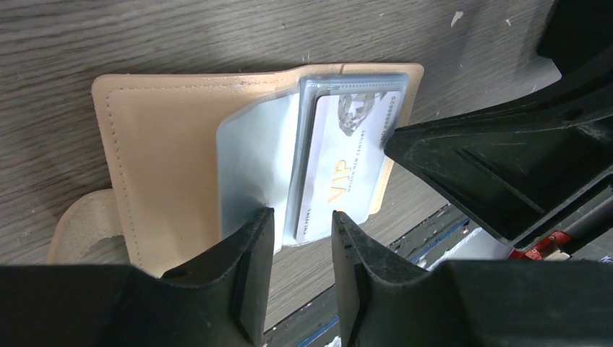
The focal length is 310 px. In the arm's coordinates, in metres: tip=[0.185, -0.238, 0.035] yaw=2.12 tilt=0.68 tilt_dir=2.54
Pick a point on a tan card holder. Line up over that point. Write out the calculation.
Tan card holder: pixel (160, 111)
Where the gripper would land: (284, 197)
Error right in the picture ≈ -0.046 m
Error up in the picture ≈ 0.057 m
Picture right, in the arm's axes = (cos(yaw), sin(yaw)) = (cos(2.12), sin(2.12)) = (-0.522, 0.853)
Picture up, in the arm's axes = (-sin(yaw), cos(yaw)) = (-0.853, -0.522)
Move = error right · picture right + error up · picture up = -0.046 · (-0.522, 0.853) + 0.057 · (-0.853, -0.522) = (-0.025, -0.069) m
Target = tip + move = (0.185, -0.238) + (-0.025, -0.069) = (0.160, -0.307) m
Distance to move = √((-0.025)² + (-0.069)²) = 0.073 m
Lined up to begin with (within 0.02 m)? 0.073 ≥ 0.02, so no
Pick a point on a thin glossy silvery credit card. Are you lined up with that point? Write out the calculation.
Thin glossy silvery credit card: pixel (354, 121)
Where the gripper would land: (284, 197)
Error right in the picture ≈ 0.040 m
Error up in the picture ≈ 0.033 m
Picture right, in the arm's axes = (cos(yaw), sin(yaw)) = (cos(2.12), sin(2.12)) = (-0.522, 0.853)
Picture up, in the arm's axes = (-sin(yaw), cos(yaw)) = (-0.853, -0.522)
Move = error right · picture right + error up · picture up = 0.040 · (-0.522, 0.853) + 0.033 · (-0.853, -0.522) = (-0.049, 0.017) m
Target = tip + move = (0.185, -0.238) + (-0.049, 0.017) = (0.136, -0.221) m
Distance to move = √((-0.049)² + 0.017²) = 0.052 m
Lined up (within 0.02 m)? 0.052 ≥ 0.02, so no
